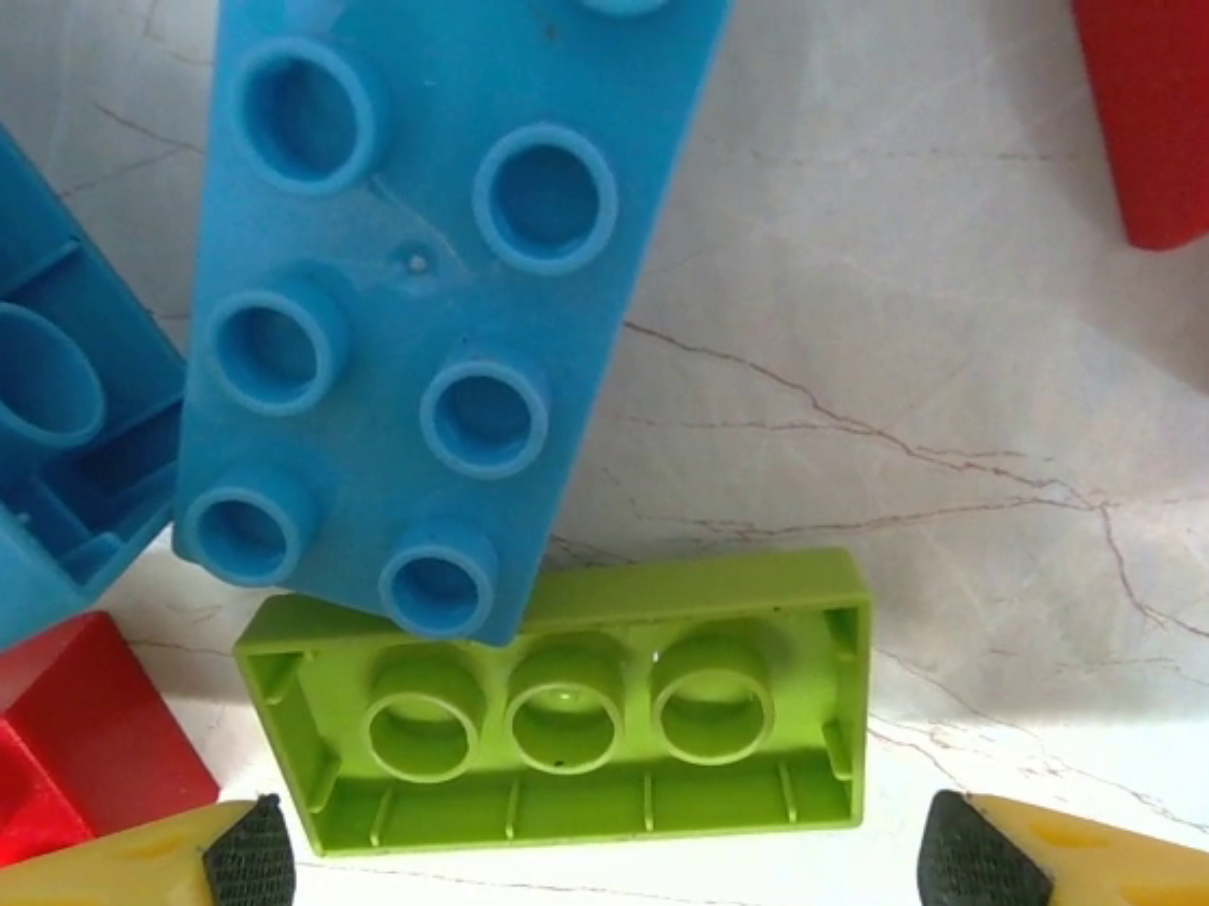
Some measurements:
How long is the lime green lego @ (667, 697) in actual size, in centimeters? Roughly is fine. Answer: 6 cm
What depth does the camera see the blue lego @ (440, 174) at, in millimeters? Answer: 58 mm
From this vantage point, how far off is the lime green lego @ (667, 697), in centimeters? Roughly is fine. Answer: 9 cm
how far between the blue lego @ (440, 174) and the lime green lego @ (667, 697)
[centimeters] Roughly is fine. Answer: 6 cm
